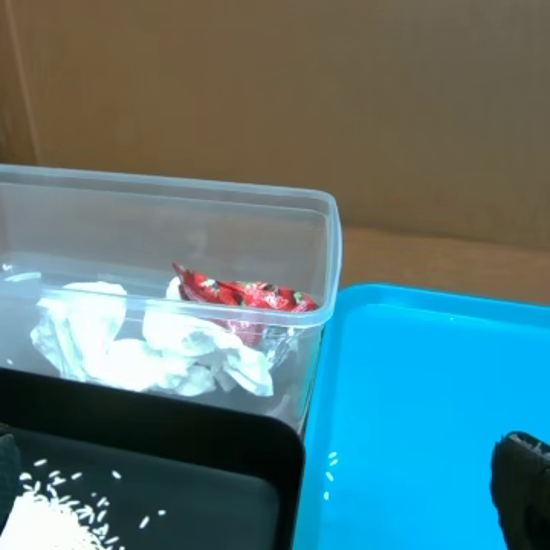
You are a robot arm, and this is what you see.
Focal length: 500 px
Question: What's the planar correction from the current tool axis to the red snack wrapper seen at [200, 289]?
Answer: 42 mm to the left, then 95 mm down.

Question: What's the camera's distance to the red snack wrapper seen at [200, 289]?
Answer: About 361 mm.

